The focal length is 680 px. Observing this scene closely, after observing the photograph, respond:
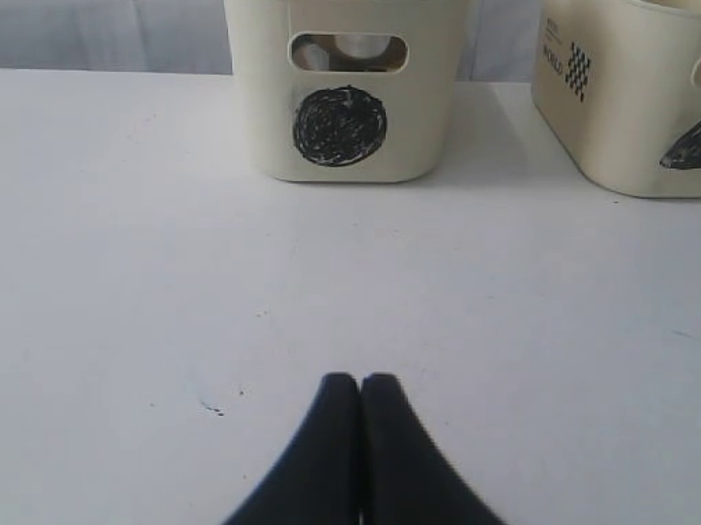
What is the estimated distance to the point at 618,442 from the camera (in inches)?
12.85

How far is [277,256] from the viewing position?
0.439 metres

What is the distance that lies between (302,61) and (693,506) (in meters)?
0.336

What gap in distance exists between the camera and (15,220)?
1.518ft

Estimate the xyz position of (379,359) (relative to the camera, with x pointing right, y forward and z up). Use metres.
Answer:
(0.015, 0.365, -0.052)

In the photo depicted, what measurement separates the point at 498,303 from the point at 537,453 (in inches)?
4.34

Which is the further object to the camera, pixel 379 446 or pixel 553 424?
pixel 553 424

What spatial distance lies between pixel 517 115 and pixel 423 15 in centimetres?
23.4

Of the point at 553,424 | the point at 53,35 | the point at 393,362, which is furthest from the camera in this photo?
the point at 53,35

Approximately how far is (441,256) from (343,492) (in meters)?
0.371

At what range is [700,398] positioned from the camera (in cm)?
35.4

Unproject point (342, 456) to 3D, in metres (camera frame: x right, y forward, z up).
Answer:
(-0.001, 0.089, -0.025)

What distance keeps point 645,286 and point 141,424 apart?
30.8cm

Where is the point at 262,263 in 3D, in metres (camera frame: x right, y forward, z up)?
(-0.056, 0.433, 0.000)

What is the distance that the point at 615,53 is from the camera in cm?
46.4

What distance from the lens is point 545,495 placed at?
301 mm

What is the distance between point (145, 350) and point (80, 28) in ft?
1.684

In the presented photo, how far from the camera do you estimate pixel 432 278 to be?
0.426 m

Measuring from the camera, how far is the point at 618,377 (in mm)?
362

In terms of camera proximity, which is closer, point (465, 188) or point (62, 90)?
point (465, 188)

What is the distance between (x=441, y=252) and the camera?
45.0 centimetres

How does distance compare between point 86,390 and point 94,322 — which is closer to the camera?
point 86,390

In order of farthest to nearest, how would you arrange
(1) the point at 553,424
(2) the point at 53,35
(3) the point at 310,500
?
1. (2) the point at 53,35
2. (1) the point at 553,424
3. (3) the point at 310,500
